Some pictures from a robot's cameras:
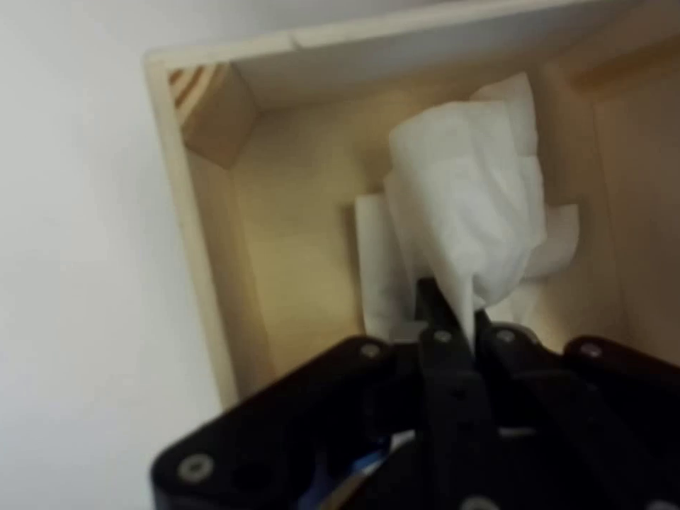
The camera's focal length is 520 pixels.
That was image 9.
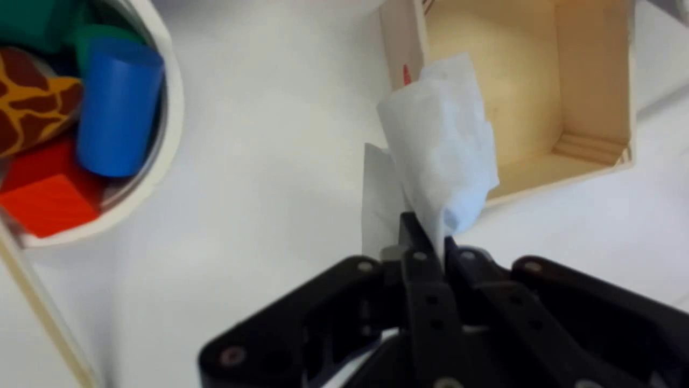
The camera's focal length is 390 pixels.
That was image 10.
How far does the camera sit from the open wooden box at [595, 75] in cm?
27.2 cm
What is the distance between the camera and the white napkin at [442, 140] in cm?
14.2 cm
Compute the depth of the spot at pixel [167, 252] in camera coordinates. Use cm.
27.1 cm
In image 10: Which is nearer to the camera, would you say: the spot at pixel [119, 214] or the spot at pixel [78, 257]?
the spot at pixel [119, 214]
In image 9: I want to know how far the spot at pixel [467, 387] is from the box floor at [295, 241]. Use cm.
8.9 cm
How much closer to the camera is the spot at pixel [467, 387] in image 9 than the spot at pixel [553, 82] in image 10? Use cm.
19.1 cm
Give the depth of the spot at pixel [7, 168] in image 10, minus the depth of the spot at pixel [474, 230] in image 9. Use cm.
4.8 cm
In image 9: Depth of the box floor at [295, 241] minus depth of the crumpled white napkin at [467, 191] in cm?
3.4 cm
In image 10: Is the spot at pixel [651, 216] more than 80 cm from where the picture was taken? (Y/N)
N
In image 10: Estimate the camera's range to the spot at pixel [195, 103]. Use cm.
25.1 cm
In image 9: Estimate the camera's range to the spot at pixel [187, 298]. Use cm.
17.3 cm
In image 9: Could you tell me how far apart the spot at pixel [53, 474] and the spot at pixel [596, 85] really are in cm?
22.4 cm
